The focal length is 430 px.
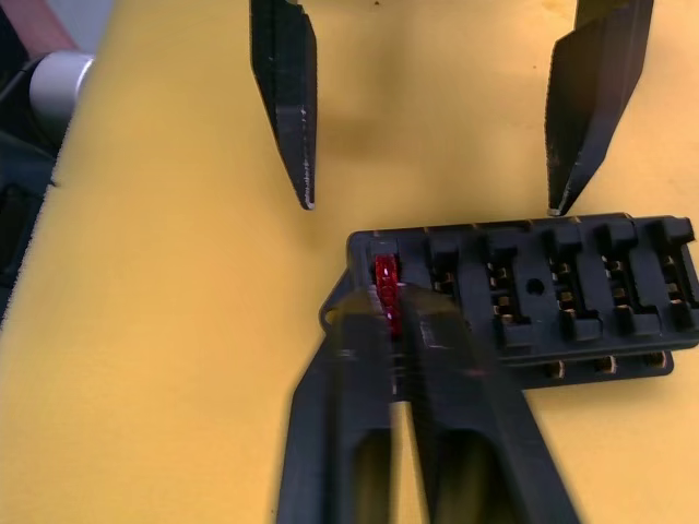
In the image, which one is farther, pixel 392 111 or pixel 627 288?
pixel 392 111

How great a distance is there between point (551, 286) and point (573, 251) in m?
0.012

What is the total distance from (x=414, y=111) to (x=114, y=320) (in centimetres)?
12.1

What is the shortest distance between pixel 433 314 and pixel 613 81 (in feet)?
0.259

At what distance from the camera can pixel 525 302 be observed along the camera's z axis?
11.2 centimetres

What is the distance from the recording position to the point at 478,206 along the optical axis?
0.475 ft

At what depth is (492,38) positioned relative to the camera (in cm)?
16.4

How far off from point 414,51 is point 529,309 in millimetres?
106

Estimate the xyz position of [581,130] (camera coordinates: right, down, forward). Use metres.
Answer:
(0.060, -0.035, 0.112)

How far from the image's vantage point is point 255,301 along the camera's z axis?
0.133 metres

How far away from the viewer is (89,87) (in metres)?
0.158

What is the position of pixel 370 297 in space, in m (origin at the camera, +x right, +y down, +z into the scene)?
(0.004, 0.007, 0.090)

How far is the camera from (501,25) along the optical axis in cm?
16.6

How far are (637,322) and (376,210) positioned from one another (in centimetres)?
7.9

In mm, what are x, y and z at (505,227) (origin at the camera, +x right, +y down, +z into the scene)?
(44, -10, 123)

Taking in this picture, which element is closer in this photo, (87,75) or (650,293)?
(650,293)

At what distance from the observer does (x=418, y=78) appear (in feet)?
0.519

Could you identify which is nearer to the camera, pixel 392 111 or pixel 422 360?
pixel 422 360

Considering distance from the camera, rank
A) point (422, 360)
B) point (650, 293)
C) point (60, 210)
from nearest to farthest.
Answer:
point (422, 360) → point (650, 293) → point (60, 210)

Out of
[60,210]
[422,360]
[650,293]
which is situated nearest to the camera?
[422,360]

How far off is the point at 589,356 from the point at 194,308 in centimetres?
11.2

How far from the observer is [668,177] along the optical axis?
148mm

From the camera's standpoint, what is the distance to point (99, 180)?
0.480ft
